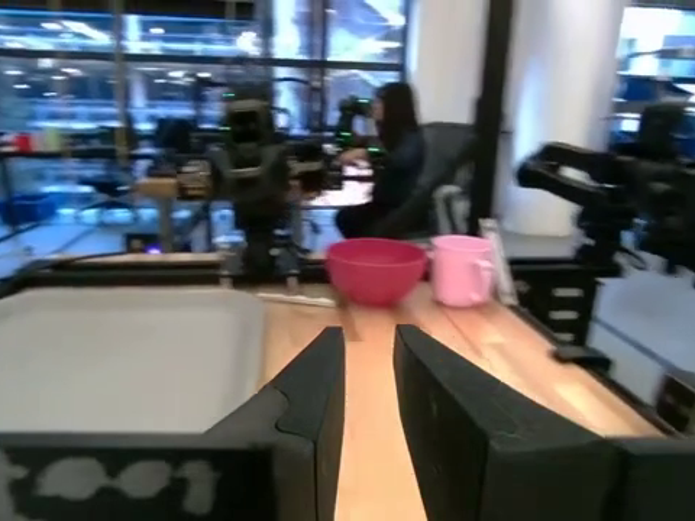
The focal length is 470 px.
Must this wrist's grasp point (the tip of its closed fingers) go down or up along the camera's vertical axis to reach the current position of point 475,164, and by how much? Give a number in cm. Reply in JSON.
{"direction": "up", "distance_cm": 17.7}

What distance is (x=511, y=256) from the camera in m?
0.854

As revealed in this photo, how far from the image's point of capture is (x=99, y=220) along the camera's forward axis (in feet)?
13.543

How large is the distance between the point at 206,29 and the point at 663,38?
382.8cm

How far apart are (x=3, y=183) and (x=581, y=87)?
16.517 ft

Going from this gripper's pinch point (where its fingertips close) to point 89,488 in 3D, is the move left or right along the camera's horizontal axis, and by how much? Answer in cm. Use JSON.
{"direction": "left", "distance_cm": 2.6}

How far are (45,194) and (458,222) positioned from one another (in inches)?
172.09

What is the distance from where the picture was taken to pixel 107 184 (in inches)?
159.59

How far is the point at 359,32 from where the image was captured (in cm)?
382.6

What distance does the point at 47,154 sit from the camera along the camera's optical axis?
3949 mm

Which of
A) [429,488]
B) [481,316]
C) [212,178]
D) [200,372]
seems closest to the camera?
[429,488]

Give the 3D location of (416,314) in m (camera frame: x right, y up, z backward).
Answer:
(0.097, -0.077, -0.669)

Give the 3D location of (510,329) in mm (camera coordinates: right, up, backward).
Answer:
(217, -92, -633)

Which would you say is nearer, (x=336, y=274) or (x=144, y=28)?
(x=336, y=274)

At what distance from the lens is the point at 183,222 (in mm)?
2348

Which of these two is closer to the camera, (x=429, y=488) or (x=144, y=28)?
(x=429, y=488)

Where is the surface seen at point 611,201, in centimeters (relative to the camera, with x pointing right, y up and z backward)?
(43.3, 9.6, -78.1)

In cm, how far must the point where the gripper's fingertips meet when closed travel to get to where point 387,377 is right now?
40.7

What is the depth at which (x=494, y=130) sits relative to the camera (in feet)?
2.473

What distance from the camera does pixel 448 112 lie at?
402.5 centimetres

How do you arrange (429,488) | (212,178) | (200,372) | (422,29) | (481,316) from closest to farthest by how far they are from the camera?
1. (429,488)
2. (200,372)
3. (212,178)
4. (481,316)
5. (422,29)

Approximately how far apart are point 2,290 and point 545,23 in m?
4.305

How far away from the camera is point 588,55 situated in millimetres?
3866

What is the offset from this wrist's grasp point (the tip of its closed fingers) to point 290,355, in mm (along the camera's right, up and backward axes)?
(-72, -89, -429)

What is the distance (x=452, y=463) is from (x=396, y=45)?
4.211m

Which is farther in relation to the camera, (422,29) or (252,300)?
(422,29)

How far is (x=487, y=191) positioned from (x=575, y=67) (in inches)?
149.91
